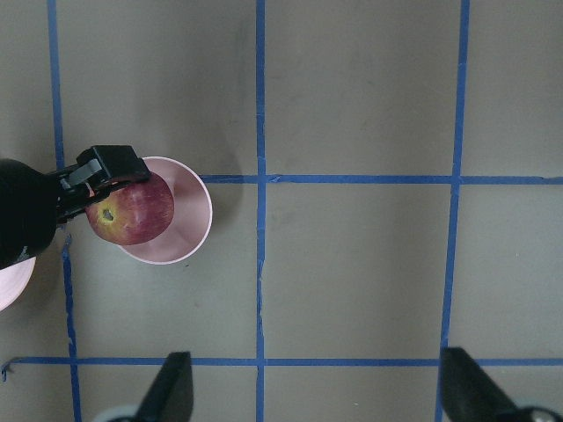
L/R offset to the apple from the tips in m? Format: JSON Use signs: + is right. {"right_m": -0.15}
How much more forward travel do the fingers need to be level with the apple in m? Format: JSON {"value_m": 0.23}
